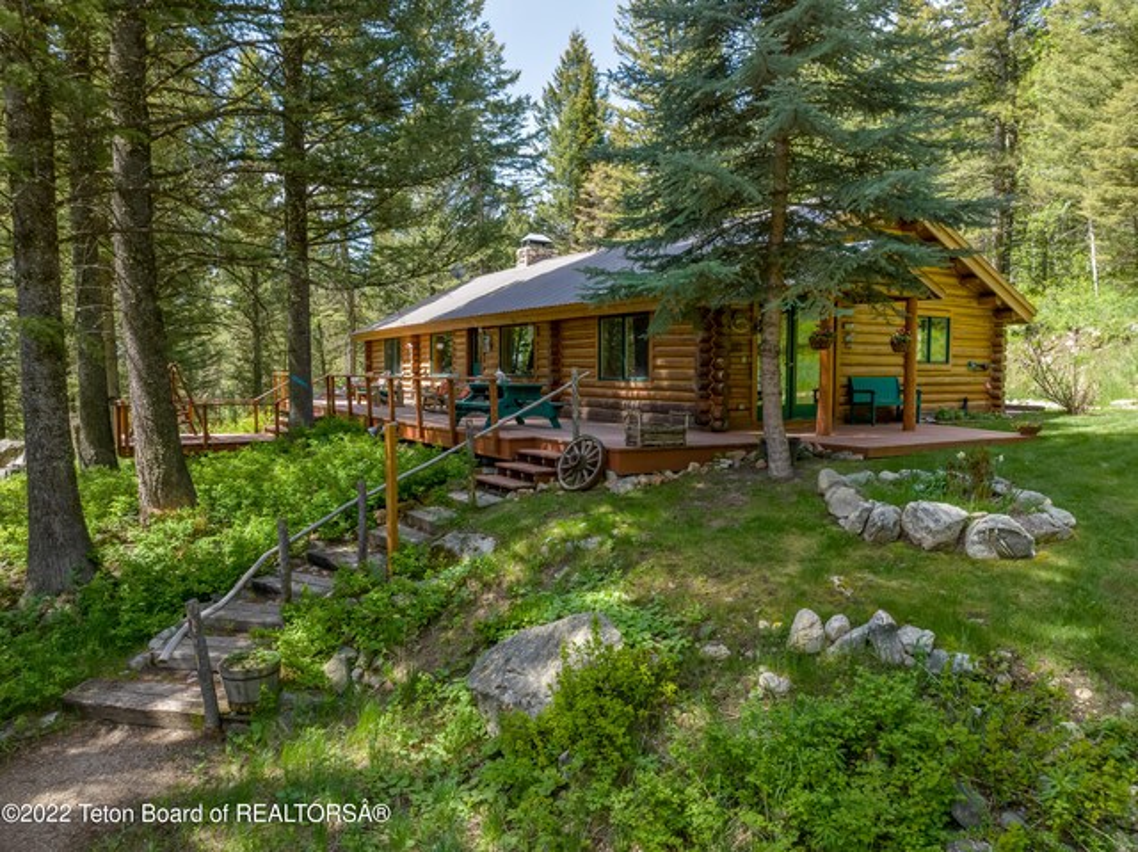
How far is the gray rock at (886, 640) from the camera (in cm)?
445.7
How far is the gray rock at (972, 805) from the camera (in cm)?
345.1
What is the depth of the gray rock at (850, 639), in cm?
453.9
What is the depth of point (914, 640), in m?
4.422
